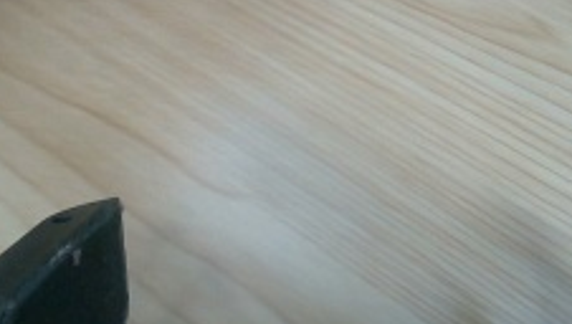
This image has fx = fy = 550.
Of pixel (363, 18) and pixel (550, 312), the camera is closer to pixel (550, 312).
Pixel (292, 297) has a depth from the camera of 11.4 centimetres.
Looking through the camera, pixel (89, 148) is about 12.9 centimetres away.
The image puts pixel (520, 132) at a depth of 14.0 centimetres.
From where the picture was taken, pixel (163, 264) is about 11.6 centimetres away.
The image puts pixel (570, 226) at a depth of 12.6 centimetres.
